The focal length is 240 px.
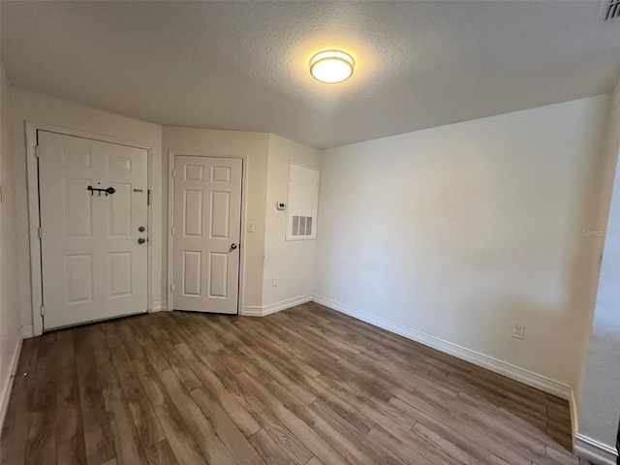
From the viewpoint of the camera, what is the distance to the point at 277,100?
2.15 meters

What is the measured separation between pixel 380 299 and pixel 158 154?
331cm

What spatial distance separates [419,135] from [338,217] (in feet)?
4.76

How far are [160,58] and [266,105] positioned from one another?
0.87 meters

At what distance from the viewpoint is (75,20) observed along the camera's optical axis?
4.38 feet

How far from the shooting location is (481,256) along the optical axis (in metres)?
2.33

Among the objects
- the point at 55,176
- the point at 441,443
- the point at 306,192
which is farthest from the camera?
the point at 306,192

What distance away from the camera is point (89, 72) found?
184 centimetres

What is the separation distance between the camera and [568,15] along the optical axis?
116 cm

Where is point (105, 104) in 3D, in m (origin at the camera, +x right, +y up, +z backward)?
(-2.04, 1.28, -2.43)

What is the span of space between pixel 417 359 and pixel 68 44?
11.9 feet

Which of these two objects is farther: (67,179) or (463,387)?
(67,179)

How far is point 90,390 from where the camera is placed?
175 centimetres

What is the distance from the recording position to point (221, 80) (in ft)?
6.15

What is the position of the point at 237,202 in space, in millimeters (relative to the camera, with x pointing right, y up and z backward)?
(-926, 379, -3127)

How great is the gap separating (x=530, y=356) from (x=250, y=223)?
311 cm

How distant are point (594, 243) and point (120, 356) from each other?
397 cm

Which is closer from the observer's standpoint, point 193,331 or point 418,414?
point 418,414

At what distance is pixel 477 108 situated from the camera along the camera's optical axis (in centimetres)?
214

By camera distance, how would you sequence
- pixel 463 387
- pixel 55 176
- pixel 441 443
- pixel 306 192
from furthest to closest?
pixel 306 192, pixel 55 176, pixel 463 387, pixel 441 443

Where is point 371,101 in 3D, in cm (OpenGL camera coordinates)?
(53, 113, -209)

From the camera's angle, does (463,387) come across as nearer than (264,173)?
Yes

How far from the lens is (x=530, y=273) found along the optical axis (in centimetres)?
209
